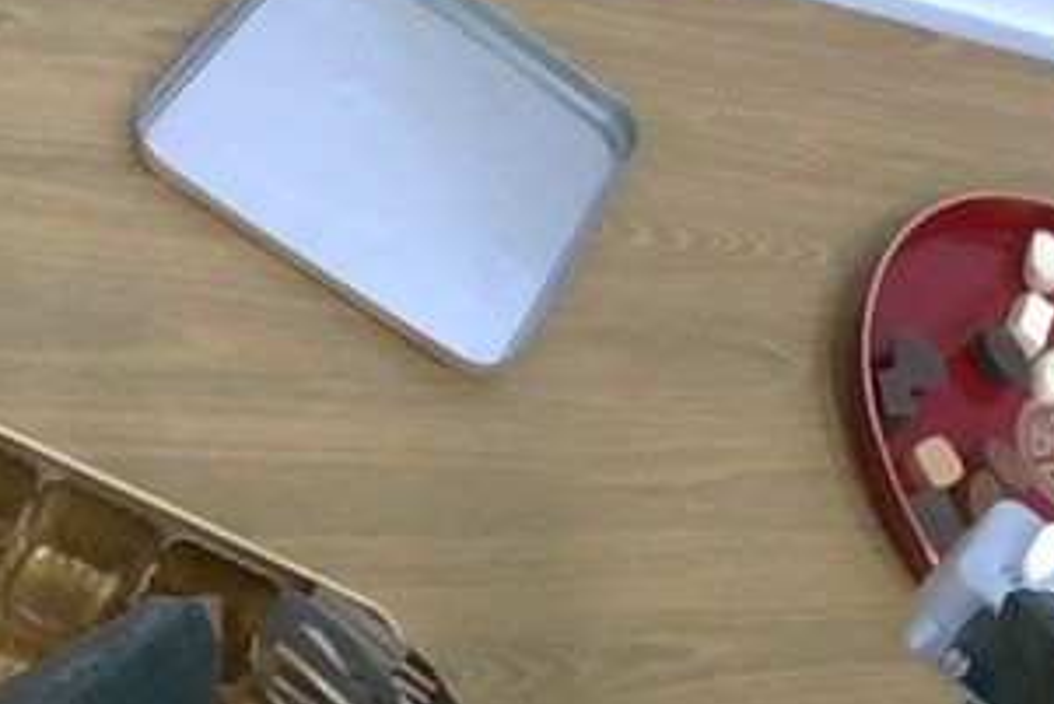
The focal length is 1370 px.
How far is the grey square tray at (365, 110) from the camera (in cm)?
60.0
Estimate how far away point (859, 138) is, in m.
0.767
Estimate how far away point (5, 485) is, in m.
0.441
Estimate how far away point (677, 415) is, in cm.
62.7
